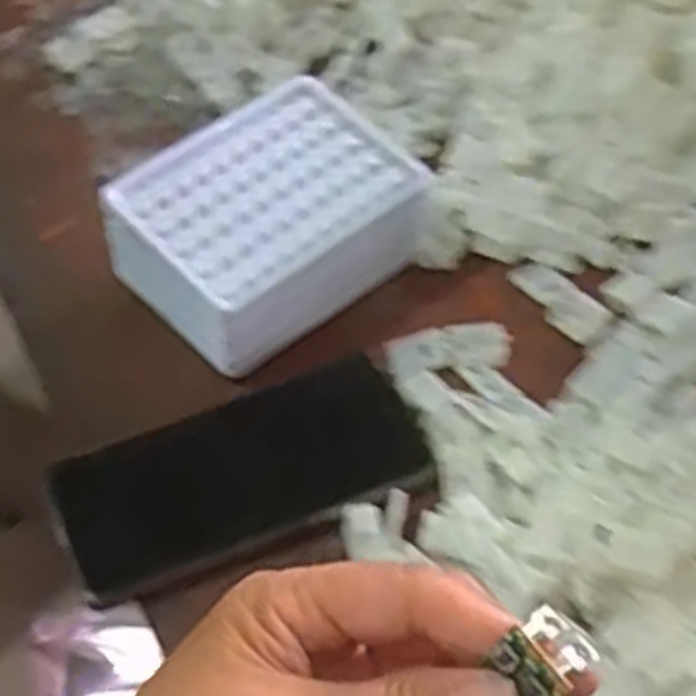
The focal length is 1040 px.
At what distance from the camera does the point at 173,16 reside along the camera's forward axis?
2.206 feet

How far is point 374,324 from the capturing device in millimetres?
539

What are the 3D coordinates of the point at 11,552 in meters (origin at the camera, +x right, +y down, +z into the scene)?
(-0.426, 0.258, 1.288)

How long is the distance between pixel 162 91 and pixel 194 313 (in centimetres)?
22.7

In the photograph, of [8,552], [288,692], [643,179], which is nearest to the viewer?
[288,692]

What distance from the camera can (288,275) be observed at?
480mm

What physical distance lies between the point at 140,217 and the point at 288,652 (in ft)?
0.935

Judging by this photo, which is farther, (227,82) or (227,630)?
(227,82)

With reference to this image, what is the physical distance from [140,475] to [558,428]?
195 millimetres

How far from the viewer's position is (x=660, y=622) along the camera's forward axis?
1.296 feet

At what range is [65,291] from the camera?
56.1 cm

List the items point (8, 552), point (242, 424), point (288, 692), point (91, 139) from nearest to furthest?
1. point (288, 692)
2. point (242, 424)
3. point (91, 139)
4. point (8, 552)

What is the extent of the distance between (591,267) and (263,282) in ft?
0.609

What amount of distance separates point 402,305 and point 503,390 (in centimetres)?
7.7

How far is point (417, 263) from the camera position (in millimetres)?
554

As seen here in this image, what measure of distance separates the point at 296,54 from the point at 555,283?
0.237m

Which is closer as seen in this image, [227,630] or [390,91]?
[227,630]

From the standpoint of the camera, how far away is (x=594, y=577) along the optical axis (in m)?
0.417

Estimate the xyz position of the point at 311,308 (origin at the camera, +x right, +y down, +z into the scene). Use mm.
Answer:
(-18, -19, 515)

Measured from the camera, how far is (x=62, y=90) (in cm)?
65.5

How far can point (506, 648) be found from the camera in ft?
0.818

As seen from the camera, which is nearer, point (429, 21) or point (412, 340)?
point (412, 340)

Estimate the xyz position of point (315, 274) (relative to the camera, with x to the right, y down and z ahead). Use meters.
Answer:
(-0.016, -0.034, 0.492)
